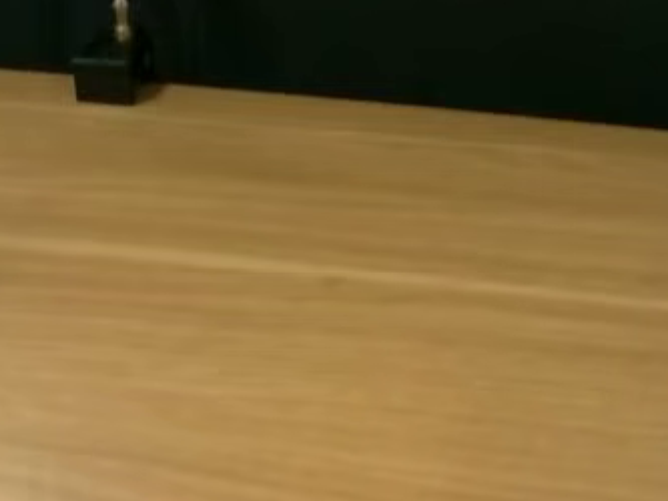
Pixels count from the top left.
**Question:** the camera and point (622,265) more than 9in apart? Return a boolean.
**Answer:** true

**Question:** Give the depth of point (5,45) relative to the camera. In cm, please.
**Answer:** around 75.4cm

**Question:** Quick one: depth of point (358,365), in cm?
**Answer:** around 36.6cm

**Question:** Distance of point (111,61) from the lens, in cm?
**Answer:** around 57.8cm

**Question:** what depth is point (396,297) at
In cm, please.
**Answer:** around 41.1cm

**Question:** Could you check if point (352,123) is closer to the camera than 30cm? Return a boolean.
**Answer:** false

